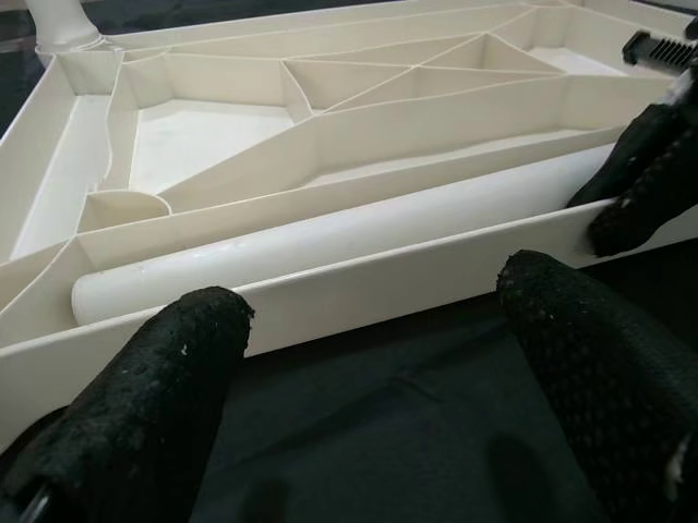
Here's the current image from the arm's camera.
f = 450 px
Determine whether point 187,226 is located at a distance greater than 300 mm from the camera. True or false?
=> false
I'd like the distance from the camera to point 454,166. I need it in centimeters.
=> 19.7
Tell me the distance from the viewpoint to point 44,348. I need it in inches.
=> 4.7
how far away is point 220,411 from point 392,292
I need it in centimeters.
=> 8.0
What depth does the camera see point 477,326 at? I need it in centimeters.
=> 16.8
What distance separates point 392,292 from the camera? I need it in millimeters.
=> 150
